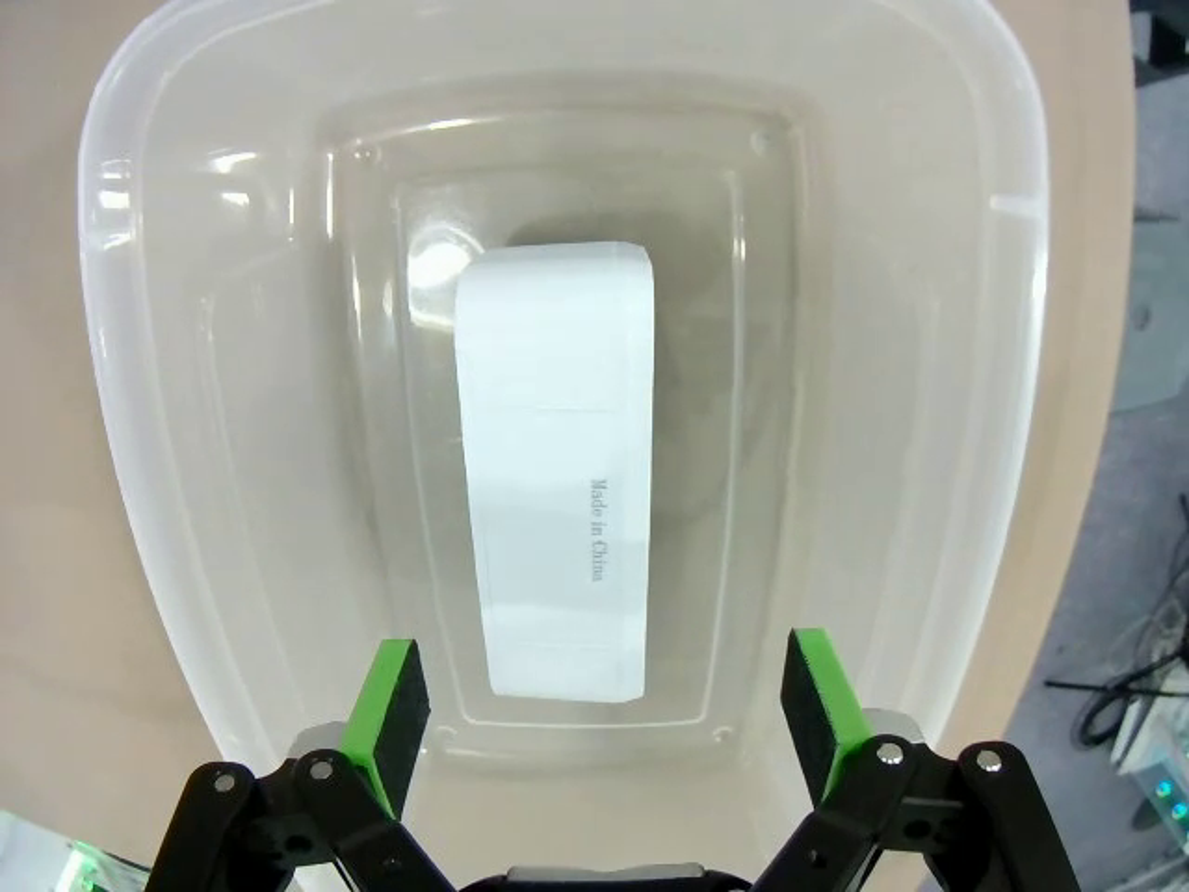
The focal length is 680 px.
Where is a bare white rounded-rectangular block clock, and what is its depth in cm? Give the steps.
Location: (556, 465)
Edge pixels: (465, 472), (651, 472)
Apparent span = 651 - 465 = 186 px
Real span: about 4.6 cm
Distance from the camera = focal length * real span / apparent span = 680 * 4.6 / 186 = 16.8 cm
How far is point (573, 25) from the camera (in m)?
0.17
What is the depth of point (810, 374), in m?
0.22
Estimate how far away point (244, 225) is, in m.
0.17
